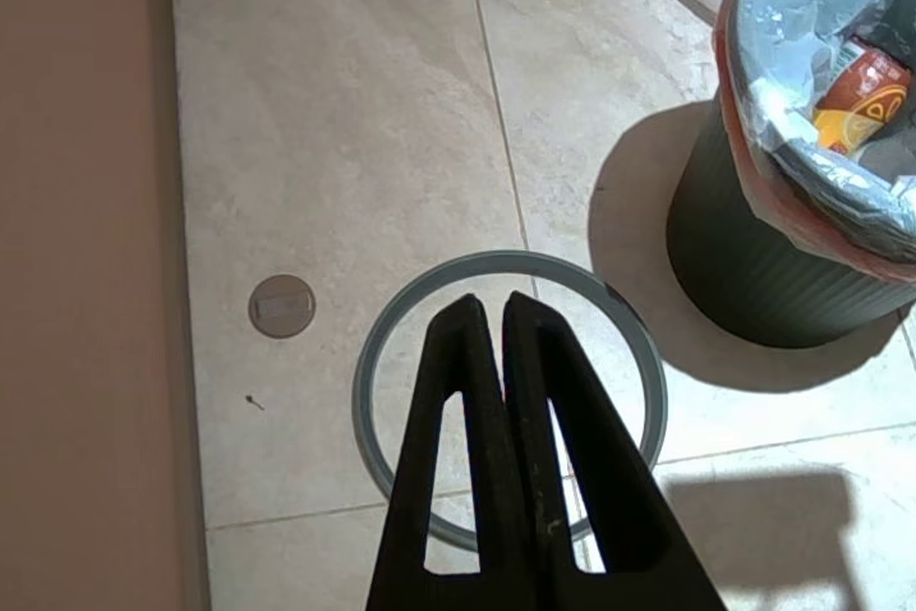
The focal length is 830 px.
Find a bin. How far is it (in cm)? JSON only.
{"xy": [735, 258], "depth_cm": 60.6}
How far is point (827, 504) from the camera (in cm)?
65.9
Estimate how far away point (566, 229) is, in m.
0.739
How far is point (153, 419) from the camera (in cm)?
59.3
